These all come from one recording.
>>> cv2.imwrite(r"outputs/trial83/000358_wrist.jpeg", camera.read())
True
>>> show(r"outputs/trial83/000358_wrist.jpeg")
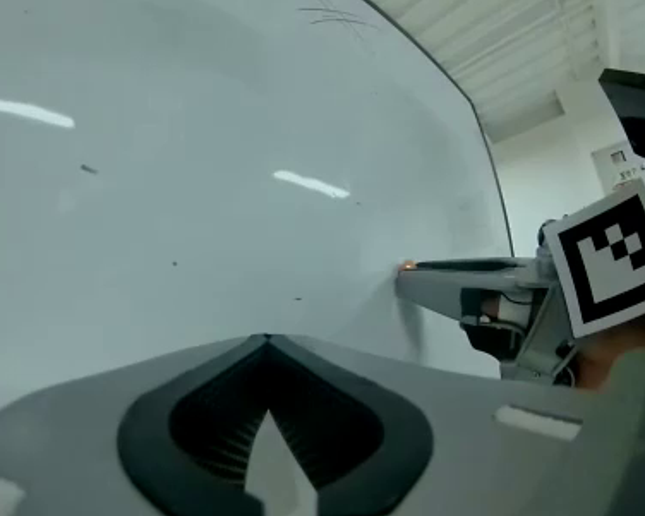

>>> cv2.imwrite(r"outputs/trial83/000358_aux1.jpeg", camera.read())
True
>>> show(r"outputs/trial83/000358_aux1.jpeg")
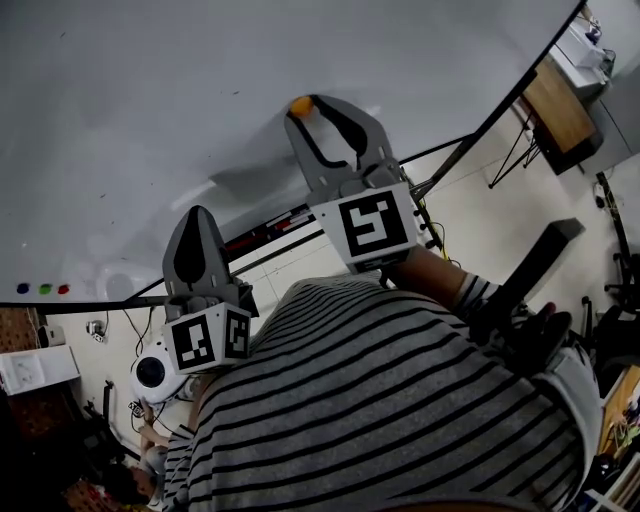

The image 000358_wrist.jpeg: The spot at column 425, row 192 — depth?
12.5 inches
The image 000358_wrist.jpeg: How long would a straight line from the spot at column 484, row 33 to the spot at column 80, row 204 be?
108.3 inches
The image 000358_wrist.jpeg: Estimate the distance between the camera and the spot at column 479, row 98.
95.1 inches
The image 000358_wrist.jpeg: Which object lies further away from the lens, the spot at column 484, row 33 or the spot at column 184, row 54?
the spot at column 484, row 33
